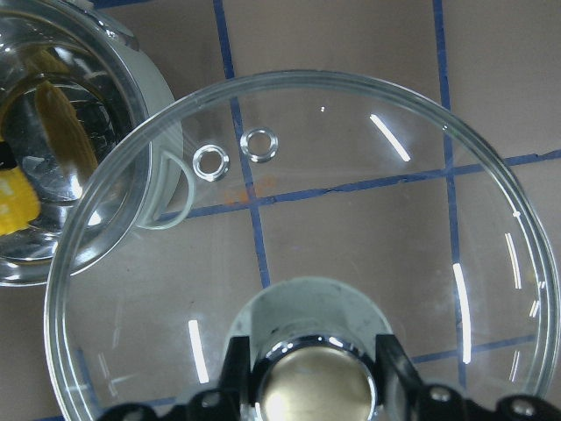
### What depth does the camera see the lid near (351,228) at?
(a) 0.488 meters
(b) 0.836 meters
(a) 0.488 meters

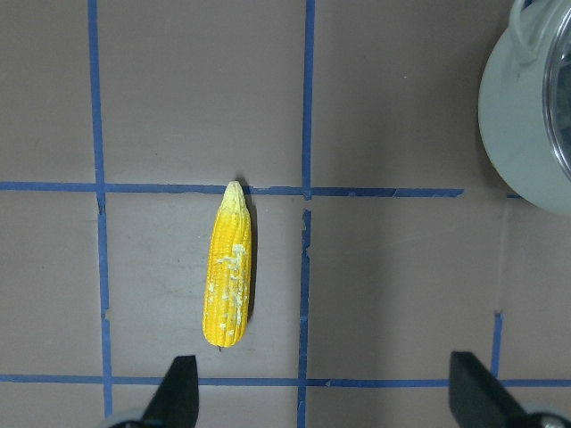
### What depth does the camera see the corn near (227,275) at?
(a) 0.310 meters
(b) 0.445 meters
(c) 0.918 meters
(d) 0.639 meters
(b) 0.445 meters

